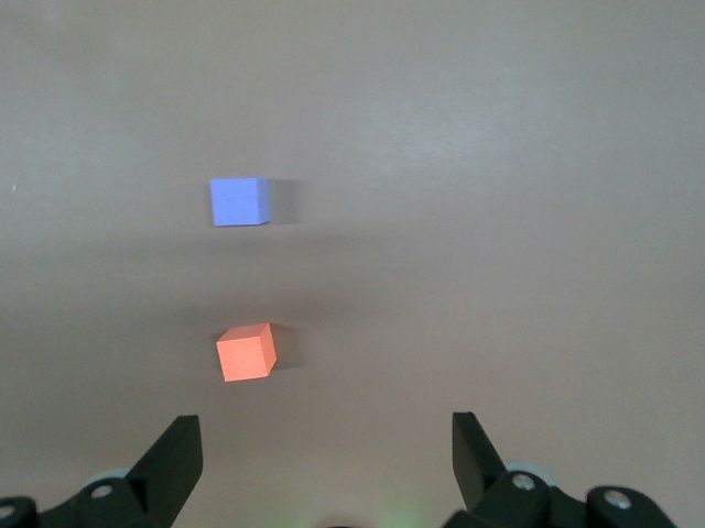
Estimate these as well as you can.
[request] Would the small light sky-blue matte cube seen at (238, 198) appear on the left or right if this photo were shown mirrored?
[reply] Right
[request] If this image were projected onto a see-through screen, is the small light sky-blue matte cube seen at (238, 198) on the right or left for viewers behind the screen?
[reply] Right
